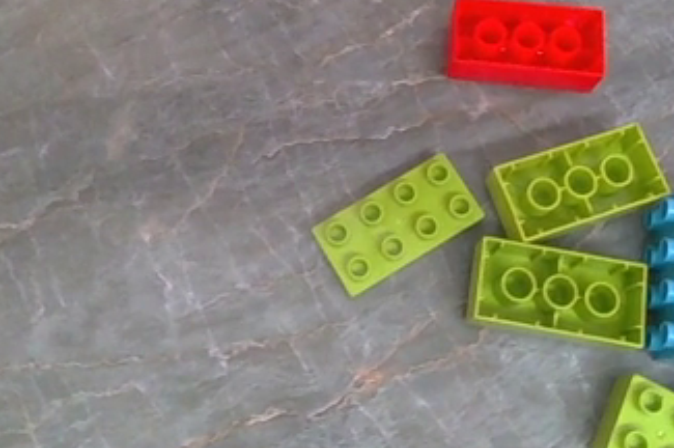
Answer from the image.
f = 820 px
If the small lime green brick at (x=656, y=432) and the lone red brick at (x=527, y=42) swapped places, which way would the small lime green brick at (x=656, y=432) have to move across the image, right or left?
Left
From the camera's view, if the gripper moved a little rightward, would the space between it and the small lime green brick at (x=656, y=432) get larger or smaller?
Smaller
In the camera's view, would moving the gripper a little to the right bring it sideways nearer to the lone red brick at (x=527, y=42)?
Yes
